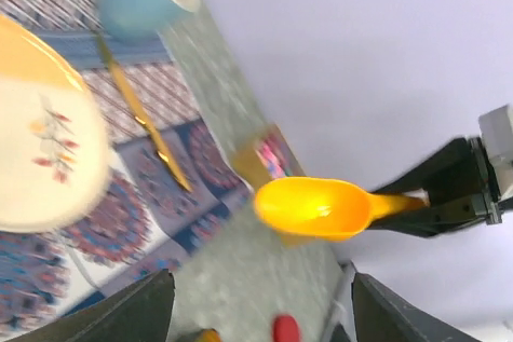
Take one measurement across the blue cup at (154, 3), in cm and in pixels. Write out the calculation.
Physical span: about 11.8 cm
Edges: (98, 3), (199, 3)
Span in pixels = 199 - 98 = 101 px
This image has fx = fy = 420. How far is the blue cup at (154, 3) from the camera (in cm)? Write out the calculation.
Distance = focal length * physical span / span in pixels = 420 * 11.8 / 101 = 49.1 cm
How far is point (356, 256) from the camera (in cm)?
95.9
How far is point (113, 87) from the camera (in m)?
0.495
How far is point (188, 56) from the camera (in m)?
0.649
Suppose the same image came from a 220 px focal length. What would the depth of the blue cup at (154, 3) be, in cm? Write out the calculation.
Distance = focal length * physical span / span in pixels = 220 * 11.8 / 101 = 25.7 cm
